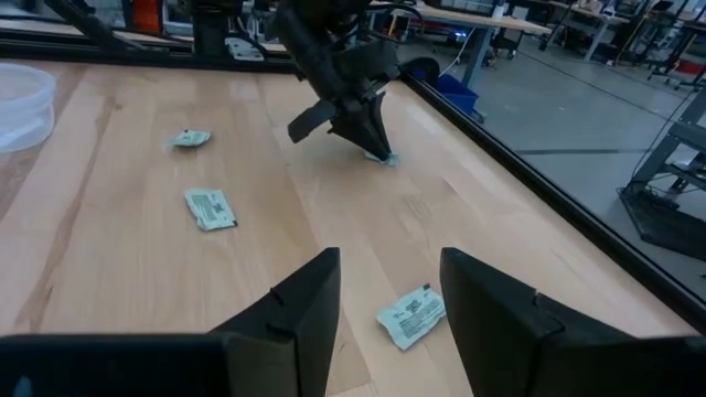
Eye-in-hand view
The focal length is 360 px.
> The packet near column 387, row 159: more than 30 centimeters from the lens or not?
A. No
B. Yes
B. Yes
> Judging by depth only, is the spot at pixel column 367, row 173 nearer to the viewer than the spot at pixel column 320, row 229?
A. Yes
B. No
B. No
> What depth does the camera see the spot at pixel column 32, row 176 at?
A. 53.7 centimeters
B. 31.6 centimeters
B. 31.6 centimeters
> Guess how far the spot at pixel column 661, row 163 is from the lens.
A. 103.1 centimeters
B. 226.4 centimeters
B. 226.4 centimeters
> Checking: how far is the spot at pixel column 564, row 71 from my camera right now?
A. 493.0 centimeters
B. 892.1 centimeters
A. 493.0 centimeters
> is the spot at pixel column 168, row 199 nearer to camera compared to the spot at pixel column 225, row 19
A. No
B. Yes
B. Yes
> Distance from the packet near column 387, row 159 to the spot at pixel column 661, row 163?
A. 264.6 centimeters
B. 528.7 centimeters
A. 264.6 centimeters
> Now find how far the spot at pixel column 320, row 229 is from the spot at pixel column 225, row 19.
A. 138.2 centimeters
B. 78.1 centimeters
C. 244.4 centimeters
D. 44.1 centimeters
D. 44.1 centimeters
